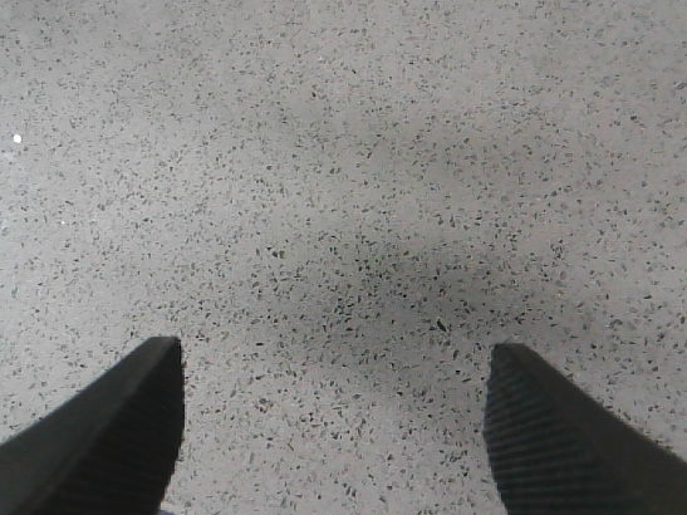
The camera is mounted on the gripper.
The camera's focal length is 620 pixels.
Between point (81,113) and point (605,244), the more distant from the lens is point (81,113).
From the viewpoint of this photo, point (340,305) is 28.2 centimetres away.
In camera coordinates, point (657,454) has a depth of 8.1 centimetres.
